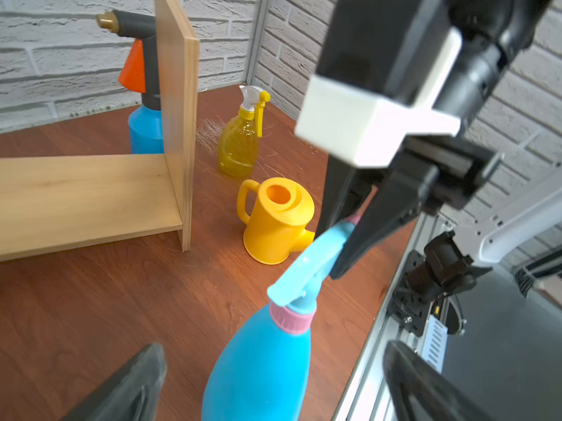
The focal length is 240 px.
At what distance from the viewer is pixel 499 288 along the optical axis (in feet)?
2.03

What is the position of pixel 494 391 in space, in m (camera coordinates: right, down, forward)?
(0.389, 0.310, 0.432)

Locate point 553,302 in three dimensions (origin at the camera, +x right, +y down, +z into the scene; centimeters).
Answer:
(73.8, 23.5, 65.2)

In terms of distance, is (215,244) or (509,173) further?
(509,173)

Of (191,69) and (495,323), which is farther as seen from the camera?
(495,323)

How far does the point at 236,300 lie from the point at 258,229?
112mm

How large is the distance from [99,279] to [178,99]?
0.867ft

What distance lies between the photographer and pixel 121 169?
35.9cm

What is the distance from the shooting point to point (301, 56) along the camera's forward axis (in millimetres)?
740

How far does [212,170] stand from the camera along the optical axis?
0.53 meters

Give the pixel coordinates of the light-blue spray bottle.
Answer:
[261,364]

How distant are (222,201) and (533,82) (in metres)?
0.66

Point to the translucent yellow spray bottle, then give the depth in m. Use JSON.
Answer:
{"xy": [240, 146], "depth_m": 0.490}

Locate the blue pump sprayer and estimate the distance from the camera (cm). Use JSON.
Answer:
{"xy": [144, 124], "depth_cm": 39.6}

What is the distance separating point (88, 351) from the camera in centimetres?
27.6

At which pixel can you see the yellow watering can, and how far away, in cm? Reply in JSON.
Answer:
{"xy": [279, 222], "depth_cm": 35.2}

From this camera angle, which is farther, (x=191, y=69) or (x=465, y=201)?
(x=191, y=69)

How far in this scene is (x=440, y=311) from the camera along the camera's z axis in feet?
1.59

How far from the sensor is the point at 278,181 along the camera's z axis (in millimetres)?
392

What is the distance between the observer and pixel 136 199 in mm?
336

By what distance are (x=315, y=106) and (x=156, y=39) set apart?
1.175ft

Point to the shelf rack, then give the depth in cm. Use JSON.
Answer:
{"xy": [53, 196], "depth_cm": 29.9}
